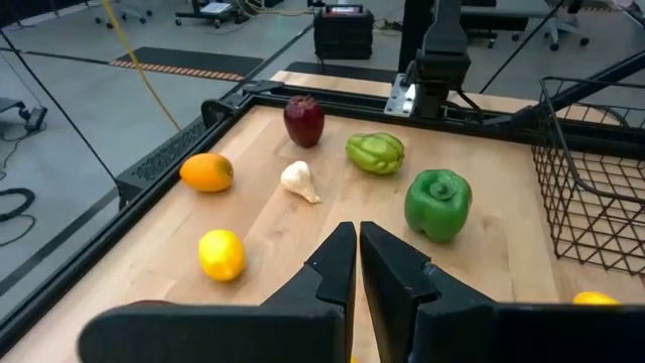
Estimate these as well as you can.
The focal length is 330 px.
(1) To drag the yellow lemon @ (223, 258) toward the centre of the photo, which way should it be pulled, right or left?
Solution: right
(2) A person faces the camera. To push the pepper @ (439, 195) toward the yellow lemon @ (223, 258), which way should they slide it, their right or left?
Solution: right
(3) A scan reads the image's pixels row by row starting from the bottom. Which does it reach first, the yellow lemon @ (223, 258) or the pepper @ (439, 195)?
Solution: the yellow lemon
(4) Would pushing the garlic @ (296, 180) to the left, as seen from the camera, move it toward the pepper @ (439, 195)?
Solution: no
